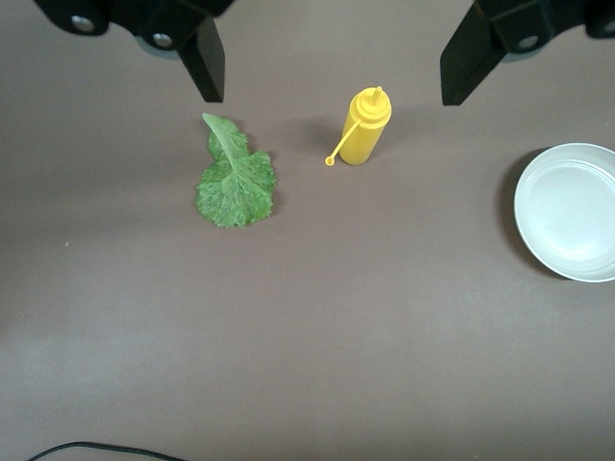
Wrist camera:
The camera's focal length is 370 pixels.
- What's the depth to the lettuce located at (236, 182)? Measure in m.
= 0.529
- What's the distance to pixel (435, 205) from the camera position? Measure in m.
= 0.543
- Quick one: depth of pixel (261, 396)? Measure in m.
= 0.506
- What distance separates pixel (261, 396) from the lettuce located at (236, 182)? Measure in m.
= 0.297
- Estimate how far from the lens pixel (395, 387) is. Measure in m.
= 0.507
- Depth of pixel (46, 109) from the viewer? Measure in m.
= 0.568
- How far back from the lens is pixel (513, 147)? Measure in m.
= 0.556
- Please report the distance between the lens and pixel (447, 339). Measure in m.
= 0.516
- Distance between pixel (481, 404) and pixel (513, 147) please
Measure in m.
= 0.374
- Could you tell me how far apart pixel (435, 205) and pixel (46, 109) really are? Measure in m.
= 0.609
